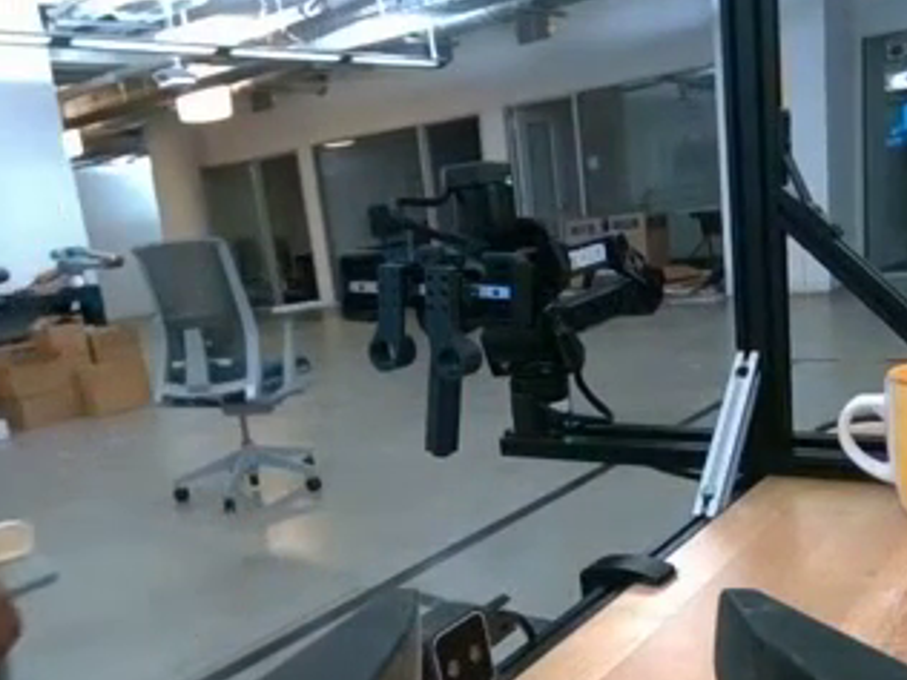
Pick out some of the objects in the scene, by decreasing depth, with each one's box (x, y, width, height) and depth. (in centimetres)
cardboard box: [75, 353, 77, 63], 519.6 cm
cardboard box: [89, 327, 55, 37], 515.7 cm
cardboard box: [32, 318, 57, 44], 508.0 cm
gray office chair: [135, 238, 186, 276], 341.8 cm

